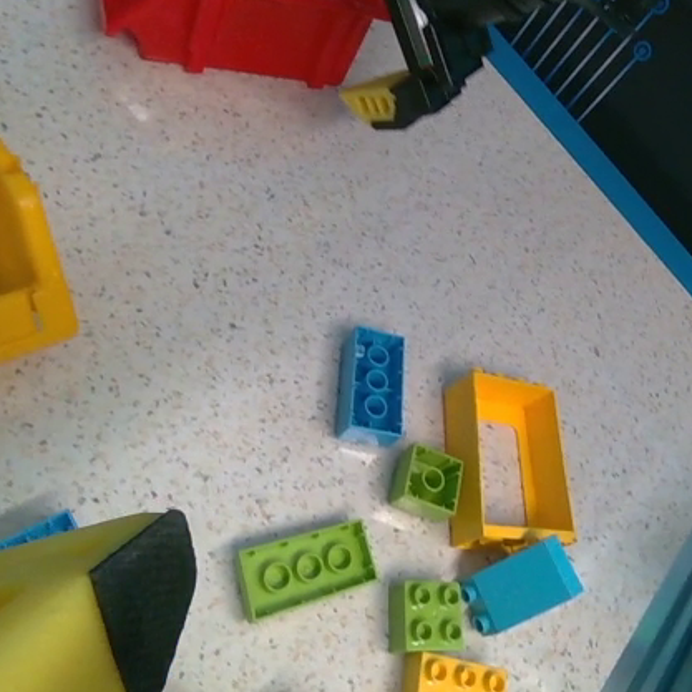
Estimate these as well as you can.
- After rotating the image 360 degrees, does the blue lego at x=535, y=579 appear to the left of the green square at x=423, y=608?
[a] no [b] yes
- a
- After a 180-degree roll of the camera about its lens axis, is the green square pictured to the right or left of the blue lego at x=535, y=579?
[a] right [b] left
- a
